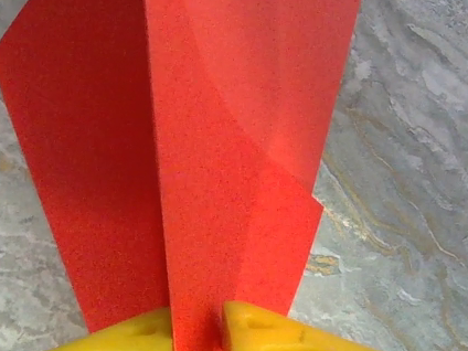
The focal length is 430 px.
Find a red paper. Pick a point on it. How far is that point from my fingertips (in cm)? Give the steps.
Where the fingertips would meet: at (203, 325), depth ≈ 9.3 cm
Red paper: at (169, 71), depth ≈ 11.4 cm
Forward = object depth − fingertip depth = 11.4 − 9.3 = 2.1 cm
Right of the fingertips ≈ -0.9 cm
Down from the fingertips ≈ -6.0 cm
Distance = √(forward² + right² + down²) = √(2.1² + (-0.9)² + (-6.0)²) = 6.4 cm
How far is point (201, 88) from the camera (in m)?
0.118
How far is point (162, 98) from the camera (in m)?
0.110
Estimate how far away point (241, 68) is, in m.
0.127
